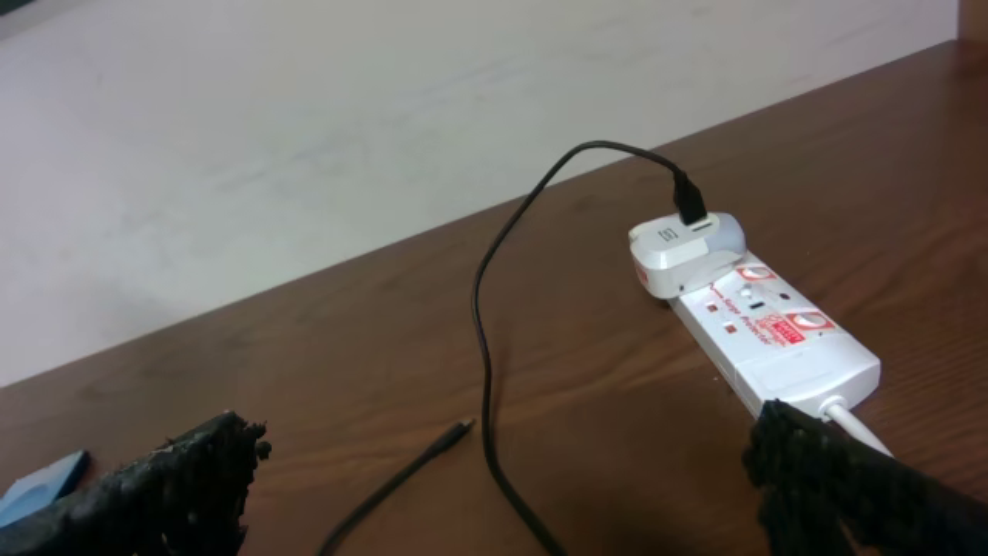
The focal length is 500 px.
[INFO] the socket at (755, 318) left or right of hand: Right.
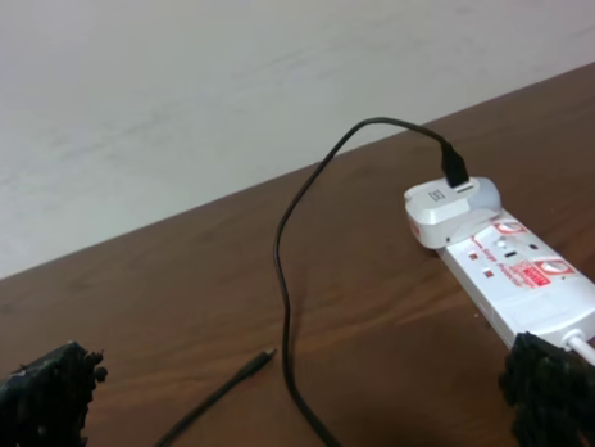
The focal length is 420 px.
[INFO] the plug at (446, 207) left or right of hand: Right.
